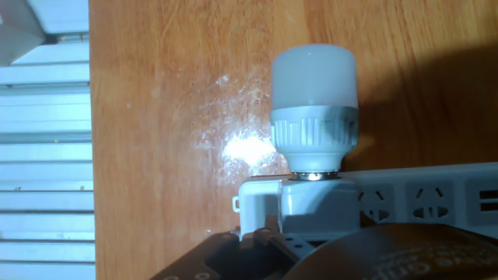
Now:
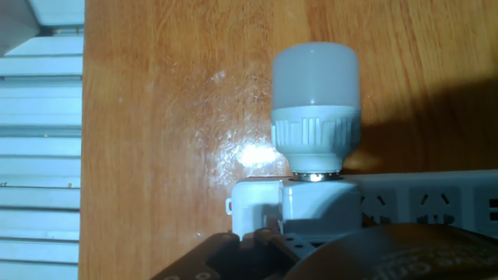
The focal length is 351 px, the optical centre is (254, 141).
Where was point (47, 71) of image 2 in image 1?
[55, 79]
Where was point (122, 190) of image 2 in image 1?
[134, 191]
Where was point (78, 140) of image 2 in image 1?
[89, 145]
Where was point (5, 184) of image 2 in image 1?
[19, 189]
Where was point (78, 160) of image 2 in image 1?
[90, 164]
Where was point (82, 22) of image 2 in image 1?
[87, 29]
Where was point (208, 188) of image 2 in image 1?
[217, 187]
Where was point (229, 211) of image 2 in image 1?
[236, 209]
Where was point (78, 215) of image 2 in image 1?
[92, 216]
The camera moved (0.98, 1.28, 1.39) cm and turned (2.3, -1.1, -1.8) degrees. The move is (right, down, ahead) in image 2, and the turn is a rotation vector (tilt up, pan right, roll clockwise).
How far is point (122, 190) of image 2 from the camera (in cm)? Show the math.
Match in image 1: (134, 191)
Lens distortion: small
Corrected for the turn = (134, 191) rotated by (-2.3, 1.1, 1.8) degrees = (139, 201)
Shift in x = 139 - 122 = 17 px
Pixels from centre = 139 - 254 = -115 px
Depth = (focal length * move right - pixels from centre * move ahead) / shift = (351 * 0.98 - (-115) * 1.39) / 17 = (343.98 - (-159.85)) / 17 = 503.83 / 17 = 29.6 cm
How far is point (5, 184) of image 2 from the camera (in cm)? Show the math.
Match in image 1: (19, 189)
Lens distortion: small
Corrected for the turn = (19, 189) rotated by (-2.3, 1.1, 1.8) degrees = (26, 195)
Shift in x = 26 - 5 = 21 px
Pixels from centre = 26 - 254 = -228 px
Depth = (focal length * move right - pixels from centre * move ahead) / shift = (351 * 0.98 - (-228) * 1.39) / 21 = (343.98 - (-316.92)) / 21 = 660.9 / 21 = 31.5 cm
